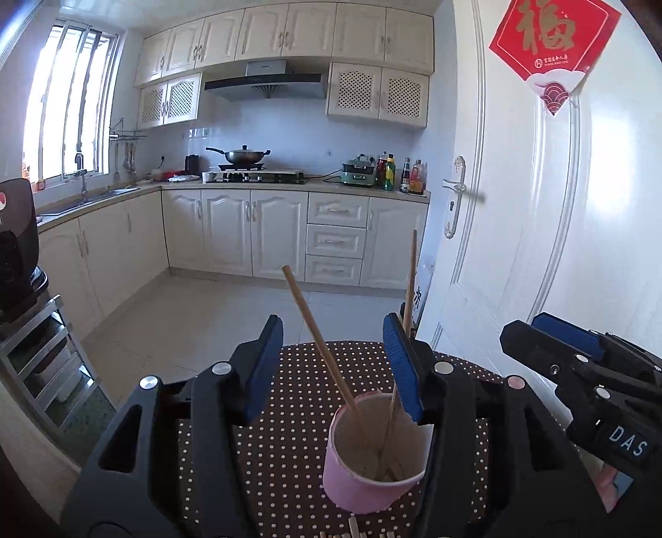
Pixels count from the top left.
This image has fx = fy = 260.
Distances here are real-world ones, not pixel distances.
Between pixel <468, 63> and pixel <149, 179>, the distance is 2.49 metres.
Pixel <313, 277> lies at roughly 1.83 metres from the camera.
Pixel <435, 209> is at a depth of 1.51 metres.
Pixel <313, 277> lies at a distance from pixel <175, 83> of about 2.04 metres.
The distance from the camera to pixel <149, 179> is 1.84 metres.
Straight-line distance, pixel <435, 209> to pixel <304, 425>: 1.52 metres.
